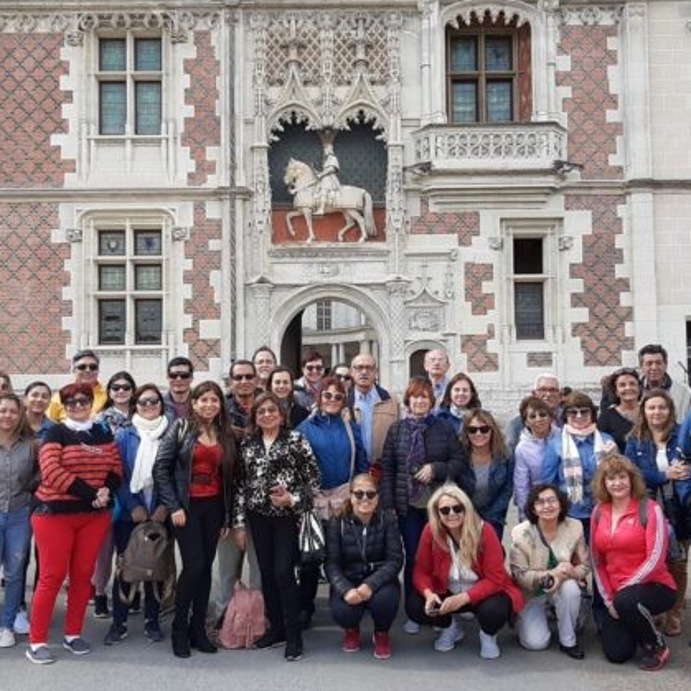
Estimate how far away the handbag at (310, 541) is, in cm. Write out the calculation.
Opposite edges: (311, 510), (314, 563)
Real size ≈ 32.3 cm
Size in the image = √((314 - 311)² + (563 - 510)²) = 53 px
Focal length ≈ 950 px
Distance from the camera = focal length · real size / size in the image = 950 · 32.3 / 53 = 579.0 cm
